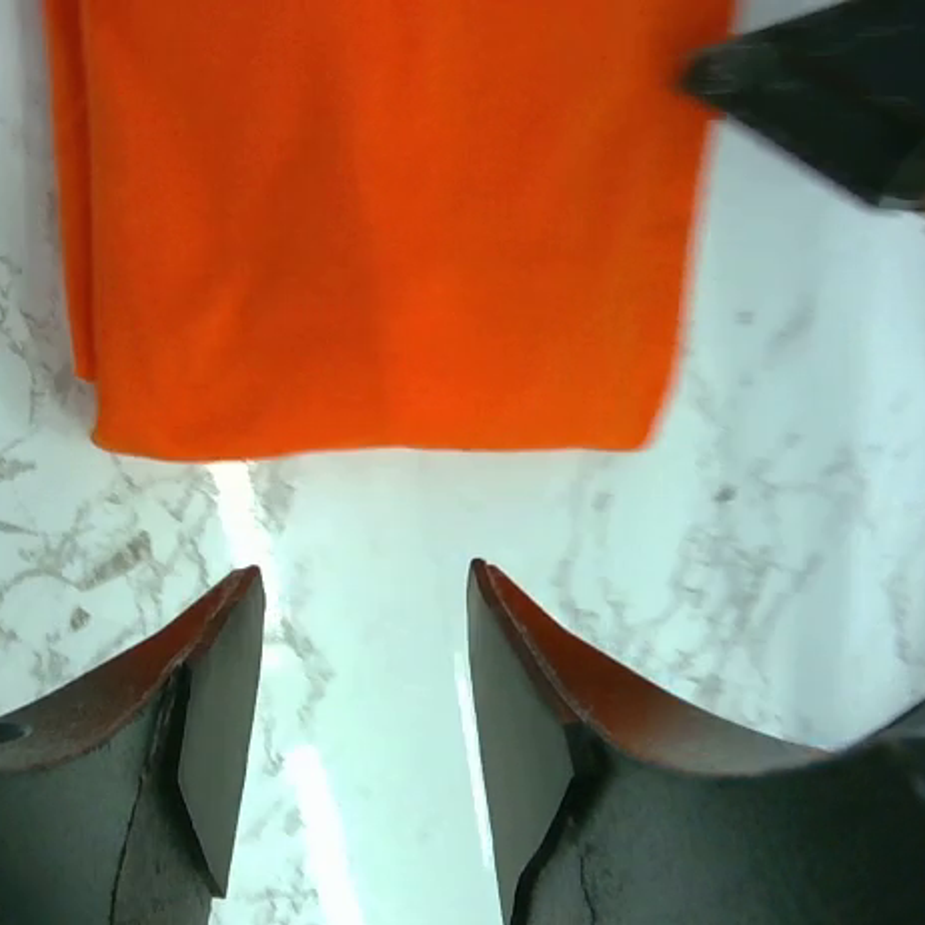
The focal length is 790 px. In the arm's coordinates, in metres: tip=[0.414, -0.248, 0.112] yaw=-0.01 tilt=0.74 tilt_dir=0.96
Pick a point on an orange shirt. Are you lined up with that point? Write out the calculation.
Orange shirt: at (361, 221)
Going straight down, the gripper lands at: (219, 466)
Offset right in the image ≈ 0.042 m
Offset up in the image ≈ 0.068 m
Image right, in the arm's axes = (cos(yaw), sin(yaw)) = (cos(-0.01), sin(-0.01)) = (1.000, -0.010)
Image up, in the arm's axes = (-sin(yaw), cos(yaw)) = (0.010, 1.000)
Move = offset right × image right + offset up × image up = 0.042 × (1.000, -0.010) + 0.068 × (0.010, 1.000) = (0.043, 0.068) m
Goal = tip + move = (0.414, -0.248) + (0.043, 0.068) = (0.457, -0.180) m
Distance to move = √(0.043² + 0.068²) = 0.080 m
Lined up (within 0.02 m)? 0.080 ≥ 0.02, so no
